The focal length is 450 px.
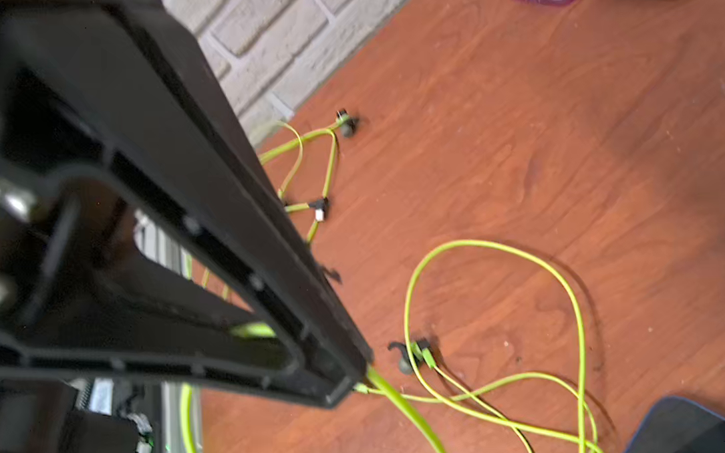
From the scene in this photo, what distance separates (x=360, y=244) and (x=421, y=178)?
69mm

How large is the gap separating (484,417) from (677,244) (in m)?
0.131

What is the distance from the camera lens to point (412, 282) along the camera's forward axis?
0.313 meters

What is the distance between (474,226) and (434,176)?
6.0cm

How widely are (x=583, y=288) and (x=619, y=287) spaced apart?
1.8 cm

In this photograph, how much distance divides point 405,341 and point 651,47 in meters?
0.231

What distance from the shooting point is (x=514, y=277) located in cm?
27.0

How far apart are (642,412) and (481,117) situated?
0.713 feet

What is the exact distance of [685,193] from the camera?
232mm

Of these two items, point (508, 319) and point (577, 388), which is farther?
point (508, 319)

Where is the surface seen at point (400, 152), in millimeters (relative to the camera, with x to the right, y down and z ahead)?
(32, -56, 383)

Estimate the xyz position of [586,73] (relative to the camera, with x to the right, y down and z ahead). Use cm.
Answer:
(14.9, -9.4, 30.4)

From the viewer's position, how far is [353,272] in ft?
1.162

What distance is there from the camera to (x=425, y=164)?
14.15 inches

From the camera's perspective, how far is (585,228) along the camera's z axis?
0.842ft

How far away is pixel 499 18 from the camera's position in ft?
1.246

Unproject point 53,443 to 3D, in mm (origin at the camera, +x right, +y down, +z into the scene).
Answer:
(-231, 152, 333)

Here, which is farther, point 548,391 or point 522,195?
point 522,195

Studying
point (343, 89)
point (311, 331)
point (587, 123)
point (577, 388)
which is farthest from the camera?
point (343, 89)

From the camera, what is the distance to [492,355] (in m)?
0.256

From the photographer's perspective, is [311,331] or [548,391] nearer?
[311,331]

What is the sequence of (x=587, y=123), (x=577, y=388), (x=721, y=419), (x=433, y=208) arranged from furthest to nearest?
(x=433, y=208)
(x=587, y=123)
(x=577, y=388)
(x=721, y=419)

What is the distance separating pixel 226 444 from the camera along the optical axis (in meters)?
0.358
